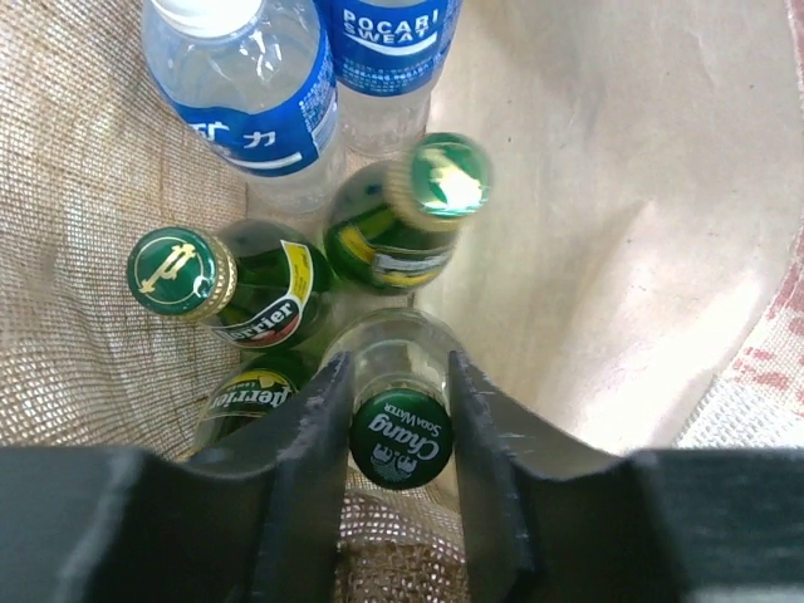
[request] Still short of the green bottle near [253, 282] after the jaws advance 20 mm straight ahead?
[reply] Yep.
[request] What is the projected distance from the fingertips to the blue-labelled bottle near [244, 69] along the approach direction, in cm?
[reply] About 7.1 cm.
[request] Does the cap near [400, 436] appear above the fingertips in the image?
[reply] Nope.
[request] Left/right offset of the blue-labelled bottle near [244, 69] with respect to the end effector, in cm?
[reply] 4.8 cm to the left.
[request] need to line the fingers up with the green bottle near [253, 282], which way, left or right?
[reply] Left.
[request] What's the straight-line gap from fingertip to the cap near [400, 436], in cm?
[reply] About 2.9 cm.
